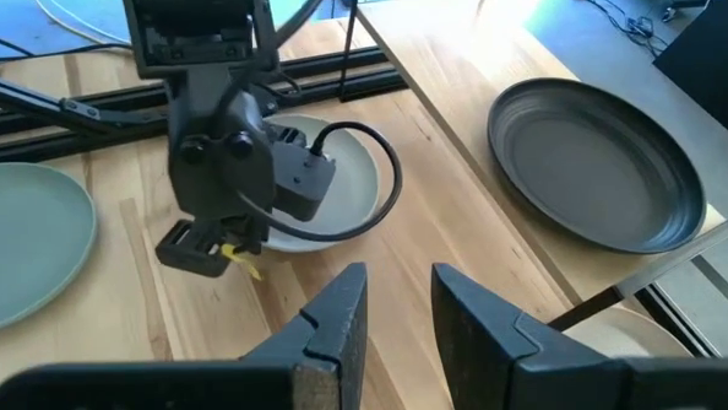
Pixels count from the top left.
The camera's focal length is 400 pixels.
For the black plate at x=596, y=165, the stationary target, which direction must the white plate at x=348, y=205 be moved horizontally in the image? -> right
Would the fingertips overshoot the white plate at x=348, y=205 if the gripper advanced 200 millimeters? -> no
